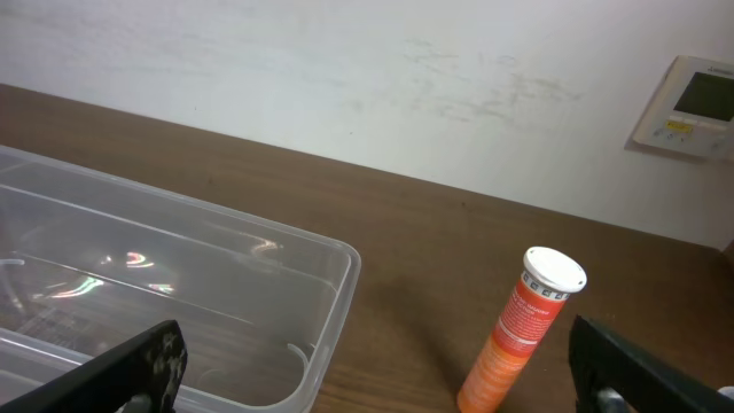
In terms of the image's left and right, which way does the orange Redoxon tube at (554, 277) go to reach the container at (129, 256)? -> Left.
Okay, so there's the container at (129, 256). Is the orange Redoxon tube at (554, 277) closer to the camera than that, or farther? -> Closer.
